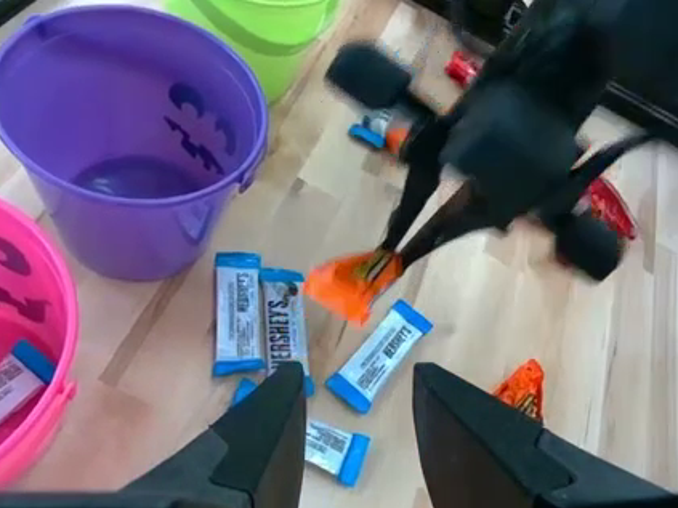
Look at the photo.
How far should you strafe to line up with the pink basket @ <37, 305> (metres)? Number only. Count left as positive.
+0.166

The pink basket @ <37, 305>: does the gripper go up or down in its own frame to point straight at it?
down

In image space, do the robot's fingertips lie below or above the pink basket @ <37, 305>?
below

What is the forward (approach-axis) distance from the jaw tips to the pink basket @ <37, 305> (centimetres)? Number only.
17.3

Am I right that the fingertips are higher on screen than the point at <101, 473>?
yes

